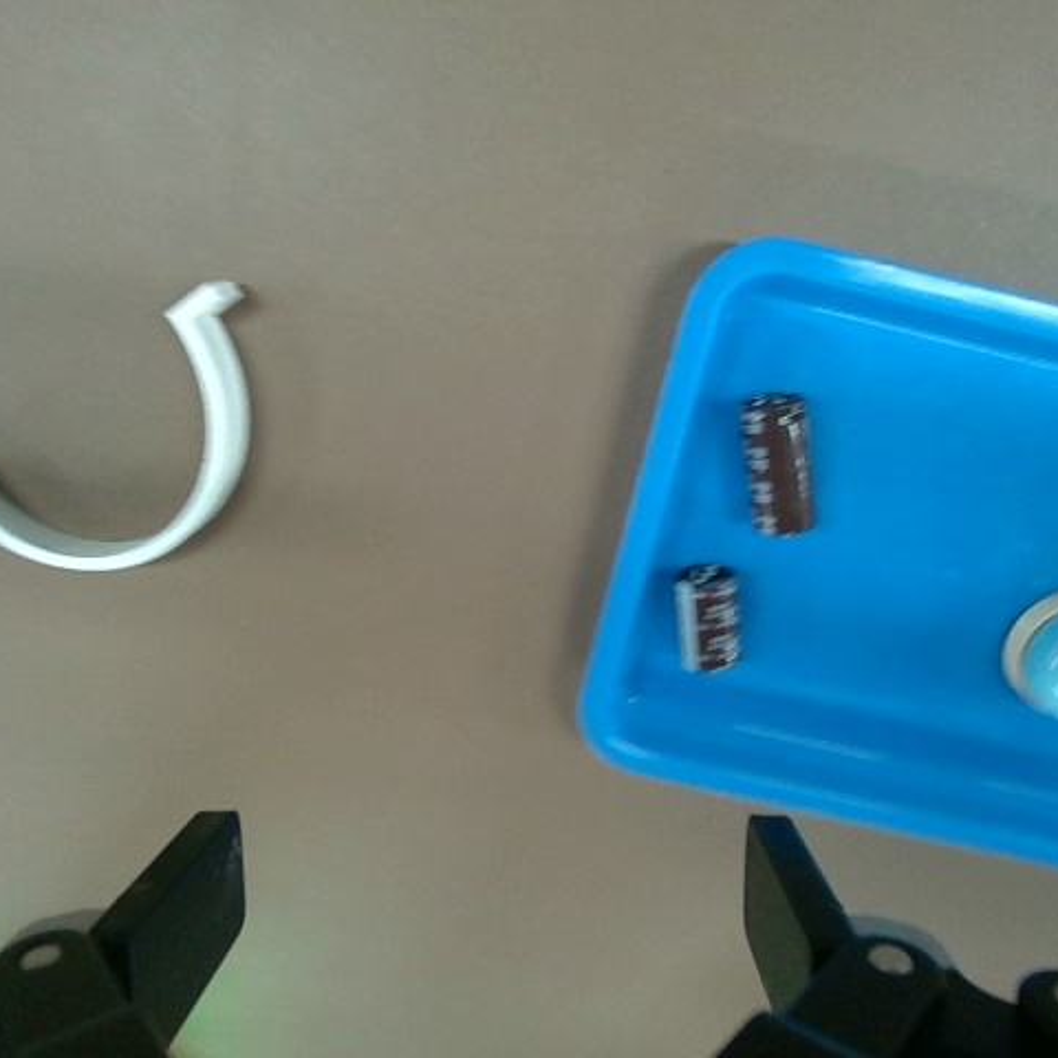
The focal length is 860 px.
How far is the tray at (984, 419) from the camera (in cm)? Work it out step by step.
Real size ~ 26.4 cm
Edge pixels: (893, 827), (1019, 295)
Size in pixels = sqrt((1019 - 893)**2 + (827 - 295)**2) = 547 px
Distance = focal length * real size / size in pixels = 860 * 26.4 / 547 = 41.5 cm
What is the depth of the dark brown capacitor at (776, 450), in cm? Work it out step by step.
Real size ~ 6.4 cm
Edge pixels: (772, 394), (782, 535)
Size in pixels = sqrt((782 - 772)**2 + (535 - 394)**2) = 141 px
Distance = focal length * real size / size in pixels = 860 * 6.4 / 141 = 39.0 cm
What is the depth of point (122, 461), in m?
0.432
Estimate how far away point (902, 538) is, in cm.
41.9
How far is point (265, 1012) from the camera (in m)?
0.543
